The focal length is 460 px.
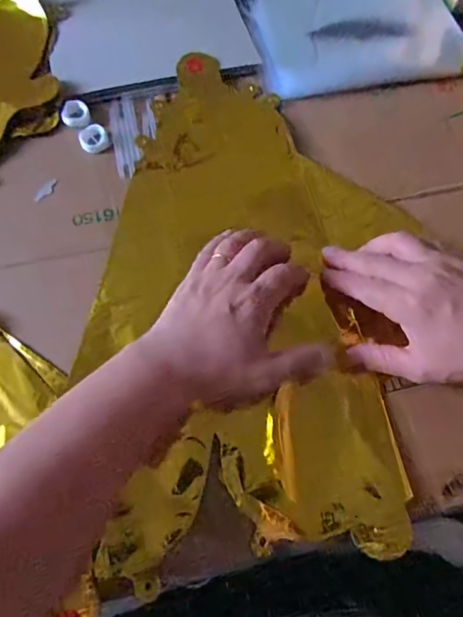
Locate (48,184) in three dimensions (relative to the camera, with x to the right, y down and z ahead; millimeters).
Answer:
(-165, -112, 411)

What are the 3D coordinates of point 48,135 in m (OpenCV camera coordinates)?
(-0.174, -0.165, 0.434)

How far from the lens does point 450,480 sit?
0.330 metres

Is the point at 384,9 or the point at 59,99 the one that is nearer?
the point at 59,99

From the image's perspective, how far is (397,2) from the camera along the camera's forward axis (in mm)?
561

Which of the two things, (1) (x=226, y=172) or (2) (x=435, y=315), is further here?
(1) (x=226, y=172)

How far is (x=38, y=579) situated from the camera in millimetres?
231

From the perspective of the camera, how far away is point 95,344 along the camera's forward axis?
35.3cm

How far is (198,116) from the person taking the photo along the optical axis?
17.44 inches

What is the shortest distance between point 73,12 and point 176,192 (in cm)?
26.1

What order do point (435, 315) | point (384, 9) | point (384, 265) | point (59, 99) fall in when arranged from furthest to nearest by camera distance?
point (384, 9) → point (59, 99) → point (384, 265) → point (435, 315)

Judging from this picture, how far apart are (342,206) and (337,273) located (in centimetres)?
7.9

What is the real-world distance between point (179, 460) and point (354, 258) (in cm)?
20.2

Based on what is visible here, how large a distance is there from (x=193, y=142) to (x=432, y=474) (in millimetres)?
347

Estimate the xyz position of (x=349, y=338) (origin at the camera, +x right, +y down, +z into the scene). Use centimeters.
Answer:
(9.2, 2.4, 35.6)

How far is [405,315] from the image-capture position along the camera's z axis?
315 millimetres

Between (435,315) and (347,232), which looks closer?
(435,315)

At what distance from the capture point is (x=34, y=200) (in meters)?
0.408

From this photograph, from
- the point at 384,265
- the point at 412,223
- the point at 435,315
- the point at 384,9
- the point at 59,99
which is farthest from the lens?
the point at 384,9

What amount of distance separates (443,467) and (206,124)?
0.360 m

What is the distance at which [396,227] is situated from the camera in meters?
0.385

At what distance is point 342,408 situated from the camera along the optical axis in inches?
13.27

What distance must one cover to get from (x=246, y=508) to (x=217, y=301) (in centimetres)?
14.3
